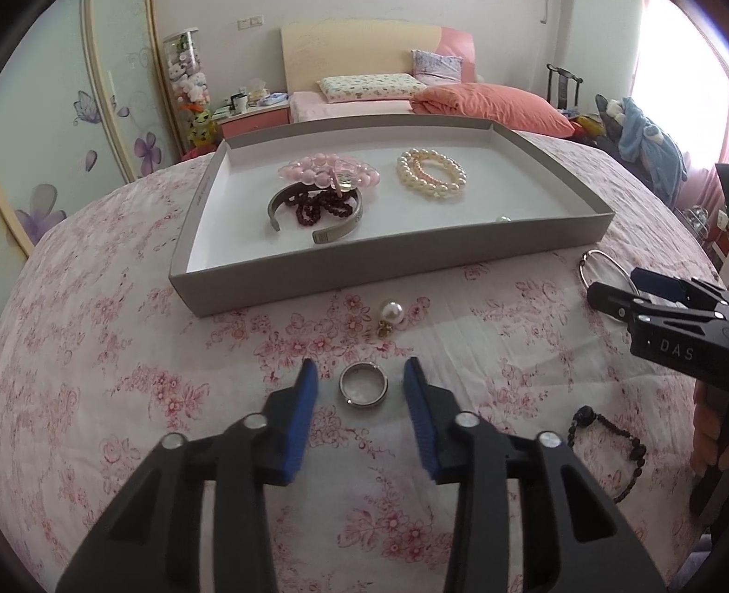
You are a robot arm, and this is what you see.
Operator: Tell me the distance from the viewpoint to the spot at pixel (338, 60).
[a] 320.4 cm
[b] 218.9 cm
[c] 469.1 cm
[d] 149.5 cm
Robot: [d] 149.5 cm
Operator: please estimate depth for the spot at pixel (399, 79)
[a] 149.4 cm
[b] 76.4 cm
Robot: [a] 149.4 cm
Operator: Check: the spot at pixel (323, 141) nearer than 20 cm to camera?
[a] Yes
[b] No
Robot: [b] No
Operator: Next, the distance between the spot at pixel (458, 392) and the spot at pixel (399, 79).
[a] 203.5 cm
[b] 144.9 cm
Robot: [a] 203.5 cm
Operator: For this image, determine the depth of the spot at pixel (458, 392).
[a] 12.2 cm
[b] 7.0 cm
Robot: [a] 12.2 cm
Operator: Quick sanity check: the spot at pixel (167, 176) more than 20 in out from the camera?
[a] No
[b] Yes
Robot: [a] No
